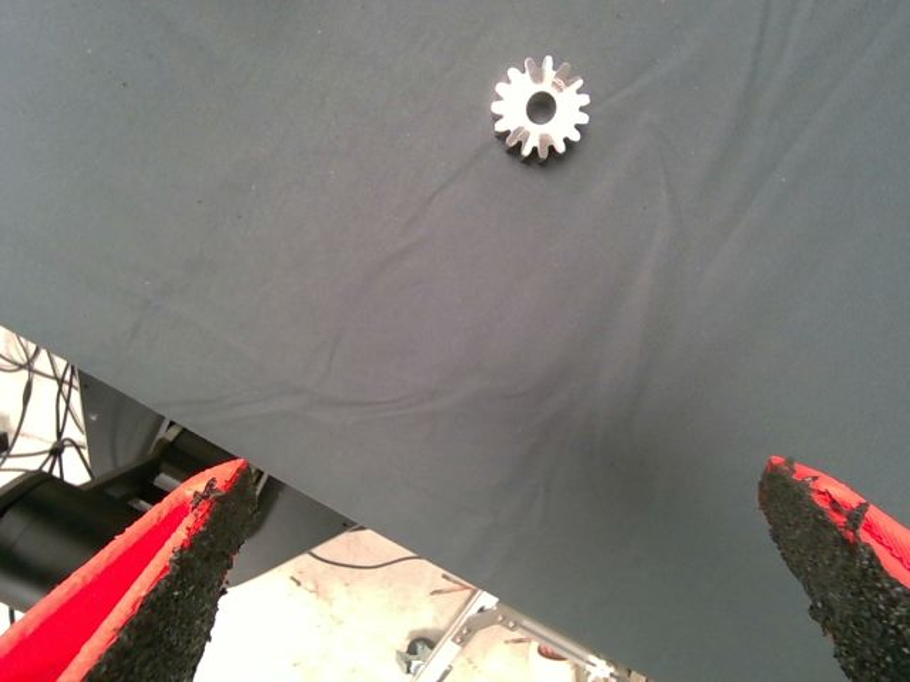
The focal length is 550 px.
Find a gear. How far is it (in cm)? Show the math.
Pixel: (538, 105)
Edge pixels: (509, 69), (566, 140)
Size in pixels = √((566 - 509)² + (140 - 69)²) = 91 px
True size ≈ 4.9 cm
Distance from the camera = focal length × true size / size in pixels = 550 × 4.9 / 91 = 29.6 cm
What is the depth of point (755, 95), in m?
0.308
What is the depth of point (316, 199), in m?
0.329
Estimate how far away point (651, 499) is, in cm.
36.6
